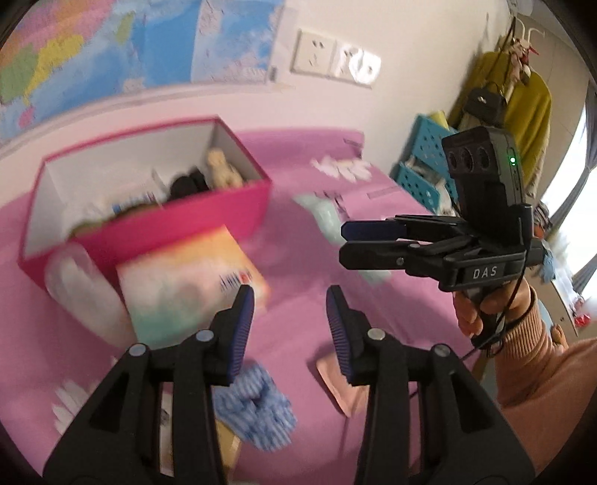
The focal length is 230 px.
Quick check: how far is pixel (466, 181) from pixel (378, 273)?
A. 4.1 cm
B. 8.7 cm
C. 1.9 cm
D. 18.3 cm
D. 18.3 cm
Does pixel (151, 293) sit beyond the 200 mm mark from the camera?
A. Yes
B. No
B. No
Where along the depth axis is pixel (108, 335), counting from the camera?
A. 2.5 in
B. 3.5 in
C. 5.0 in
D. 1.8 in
C. 5.0 in
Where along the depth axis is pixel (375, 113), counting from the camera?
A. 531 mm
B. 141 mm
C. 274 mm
A. 531 mm
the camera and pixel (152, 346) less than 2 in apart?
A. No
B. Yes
A. No
